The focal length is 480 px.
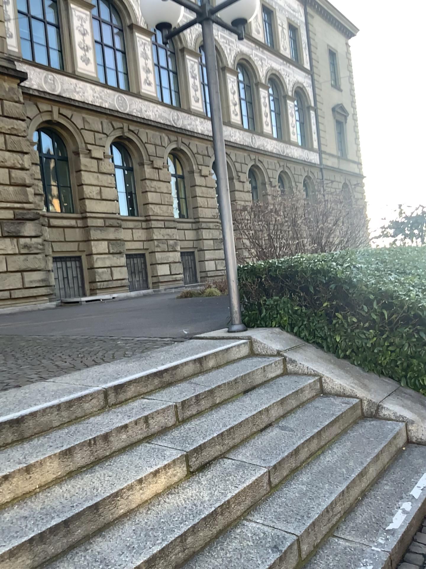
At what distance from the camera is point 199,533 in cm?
219

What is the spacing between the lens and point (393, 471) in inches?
121

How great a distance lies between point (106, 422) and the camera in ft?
8.90

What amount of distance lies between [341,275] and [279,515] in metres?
2.59

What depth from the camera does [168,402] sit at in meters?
3.10

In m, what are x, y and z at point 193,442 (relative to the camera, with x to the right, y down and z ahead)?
(-0.11, 0.95, 2.74)

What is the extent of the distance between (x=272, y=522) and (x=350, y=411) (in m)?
1.45

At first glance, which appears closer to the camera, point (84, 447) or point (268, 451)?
point (84, 447)

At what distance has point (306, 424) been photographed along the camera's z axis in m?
3.23

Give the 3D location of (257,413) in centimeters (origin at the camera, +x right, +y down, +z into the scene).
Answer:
(31, 91, 322)

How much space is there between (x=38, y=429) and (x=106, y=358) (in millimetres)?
1463

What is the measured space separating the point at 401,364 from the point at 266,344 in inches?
46.5

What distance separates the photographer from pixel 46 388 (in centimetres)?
304

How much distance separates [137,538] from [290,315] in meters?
3.05

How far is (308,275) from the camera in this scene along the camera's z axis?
4715 millimetres

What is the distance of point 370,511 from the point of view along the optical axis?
2615 mm

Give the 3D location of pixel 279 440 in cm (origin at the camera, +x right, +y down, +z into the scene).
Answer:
(43, 102, 300)

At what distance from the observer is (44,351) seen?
174 inches

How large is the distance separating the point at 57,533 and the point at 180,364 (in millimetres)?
1740
